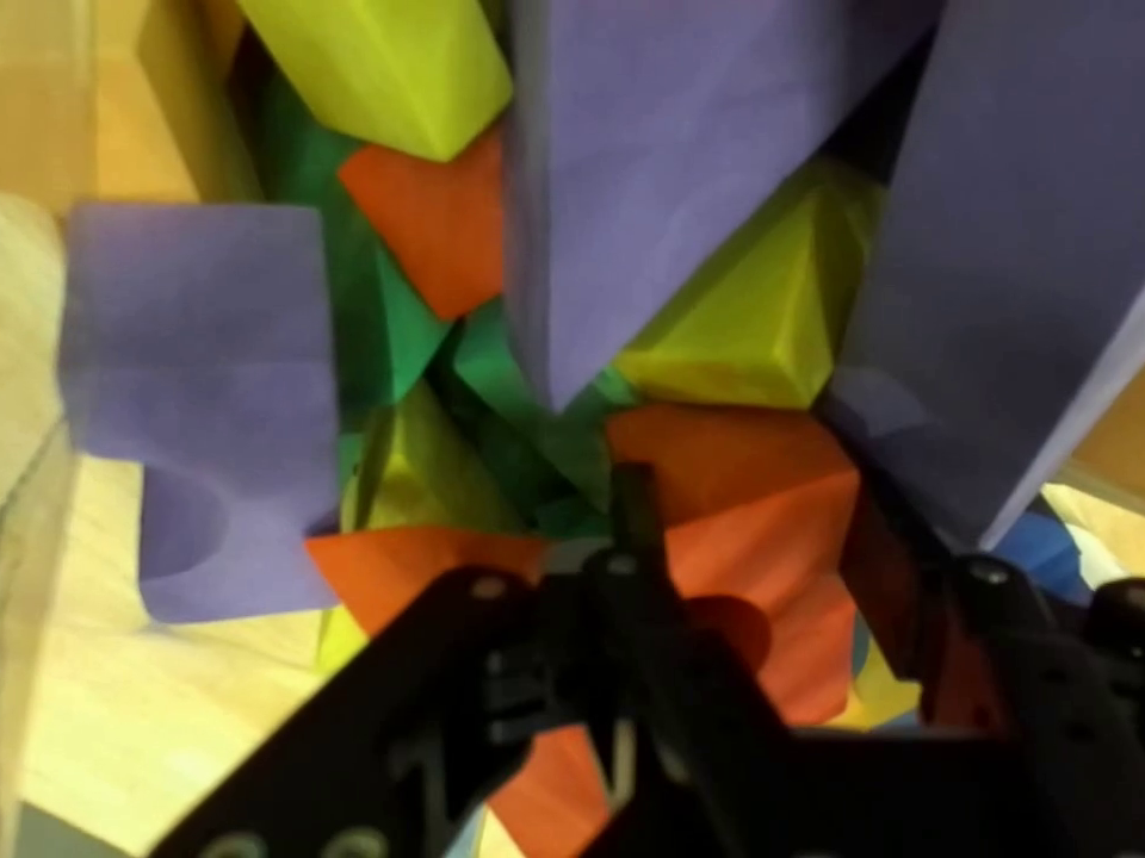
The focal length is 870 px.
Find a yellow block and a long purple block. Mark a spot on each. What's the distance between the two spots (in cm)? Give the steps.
Yellow block: pixel (392, 67), depth ~ 12.9 cm
Long purple block: pixel (197, 383), depth ~ 13.3 cm
Difference in the image plane ~ 5.6 cm
Depth difference = 13.3 - 12.9 = 0.4 cm
Distance = sqrt(difference in the image plane**2 + depth difference**2) = sqrt(5.6**2 + 0.4**2) = 5.6 cm
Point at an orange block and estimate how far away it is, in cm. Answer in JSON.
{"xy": [431, 204], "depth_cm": 15.9}
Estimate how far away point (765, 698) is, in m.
0.091
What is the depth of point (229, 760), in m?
0.338
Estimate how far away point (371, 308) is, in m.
0.166
